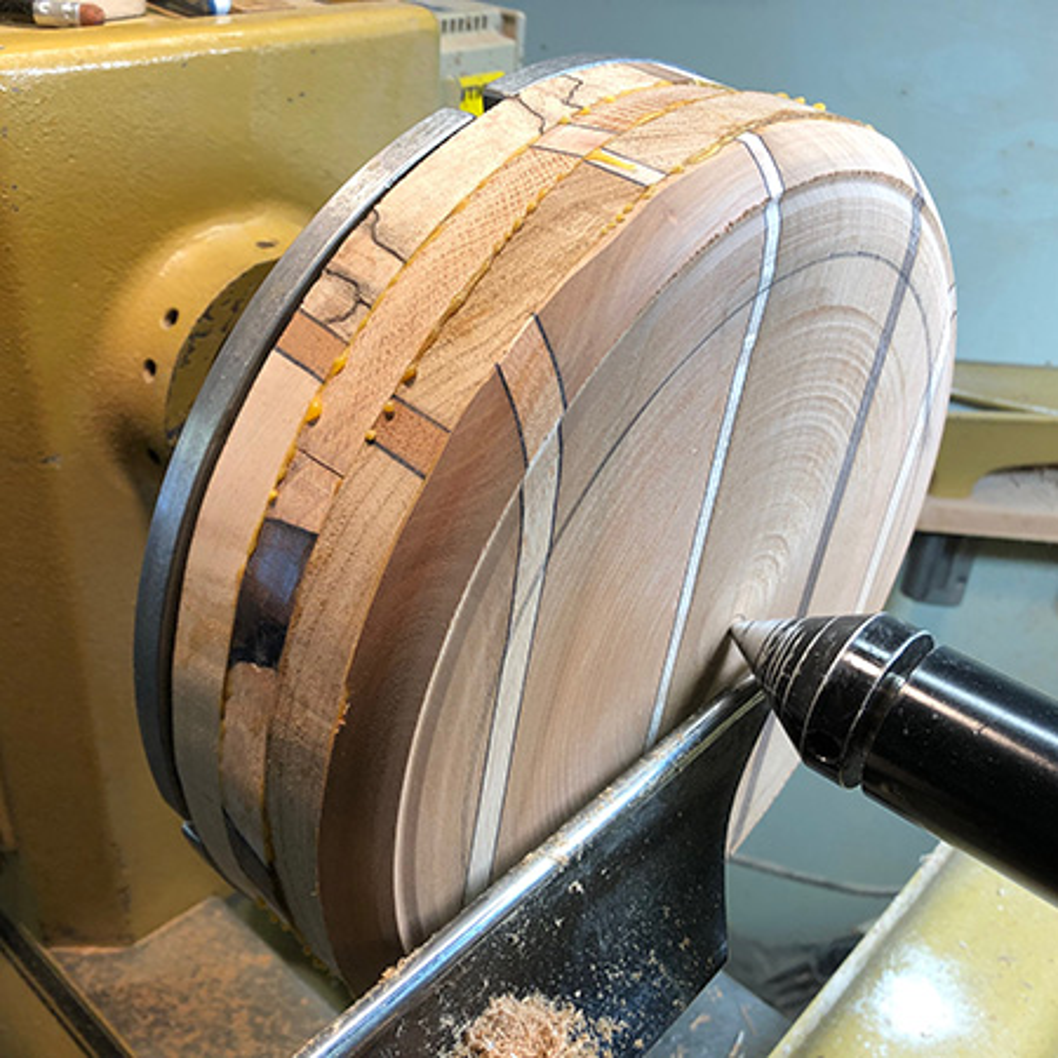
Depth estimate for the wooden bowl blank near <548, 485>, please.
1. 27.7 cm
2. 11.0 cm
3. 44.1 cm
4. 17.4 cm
3. 44.1 cm
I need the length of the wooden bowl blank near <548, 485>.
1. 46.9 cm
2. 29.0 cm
2. 29.0 cm
